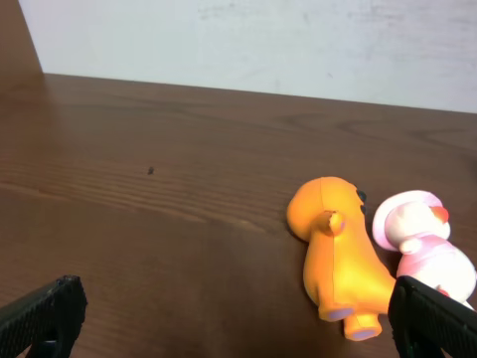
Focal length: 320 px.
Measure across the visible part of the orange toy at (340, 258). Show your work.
True size ≈ 13.3 cm
Edges: (312, 180), (369, 337)
Size in pixels = √((369 − 312)² + (337 − 180)²) = 167 px
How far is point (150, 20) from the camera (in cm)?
57.1
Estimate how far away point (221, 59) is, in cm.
58.7
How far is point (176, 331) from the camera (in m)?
0.24
